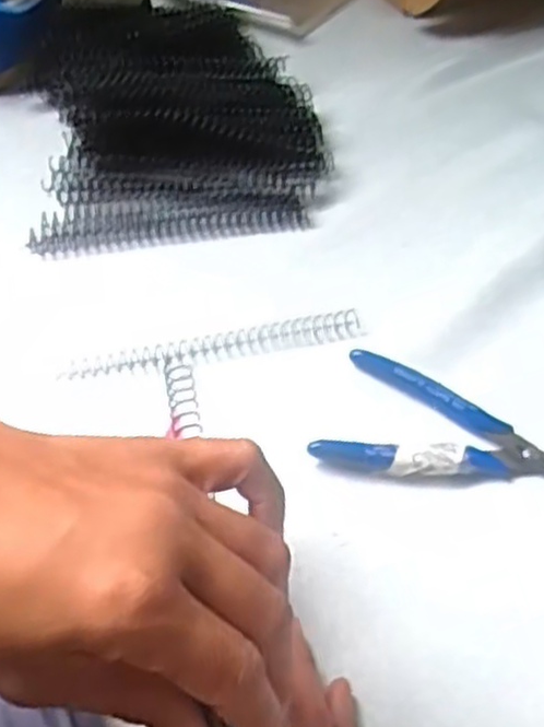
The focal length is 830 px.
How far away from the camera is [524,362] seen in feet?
1.484

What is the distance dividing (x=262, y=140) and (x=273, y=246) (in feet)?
0.270

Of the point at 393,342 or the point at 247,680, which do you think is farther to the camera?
the point at 393,342

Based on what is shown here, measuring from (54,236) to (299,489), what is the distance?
22.1 cm

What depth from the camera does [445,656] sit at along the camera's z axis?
0.355 meters

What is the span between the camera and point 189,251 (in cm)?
50.2

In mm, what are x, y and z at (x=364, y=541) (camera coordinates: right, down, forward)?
(42, 81, 386)

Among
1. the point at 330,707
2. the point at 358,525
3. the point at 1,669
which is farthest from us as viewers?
the point at 358,525

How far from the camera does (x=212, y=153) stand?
0.529m

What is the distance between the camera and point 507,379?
44.5cm

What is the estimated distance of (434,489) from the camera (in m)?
0.403

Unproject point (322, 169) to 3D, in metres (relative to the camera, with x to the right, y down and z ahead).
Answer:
(0.034, -0.130, 0.544)

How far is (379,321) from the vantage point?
468mm

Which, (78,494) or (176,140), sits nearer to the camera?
(78,494)

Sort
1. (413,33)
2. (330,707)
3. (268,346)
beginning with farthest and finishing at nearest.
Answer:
(413,33)
(268,346)
(330,707)

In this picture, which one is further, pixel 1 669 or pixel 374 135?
pixel 374 135

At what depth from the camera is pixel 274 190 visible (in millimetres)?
528

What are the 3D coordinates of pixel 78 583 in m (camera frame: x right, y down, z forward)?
(-0.050, 0.056, 0.224)

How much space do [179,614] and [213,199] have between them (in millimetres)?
341

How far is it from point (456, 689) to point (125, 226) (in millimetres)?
312

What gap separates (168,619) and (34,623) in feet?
0.112

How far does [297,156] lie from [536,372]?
211 millimetres

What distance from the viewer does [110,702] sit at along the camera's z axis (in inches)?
9.64
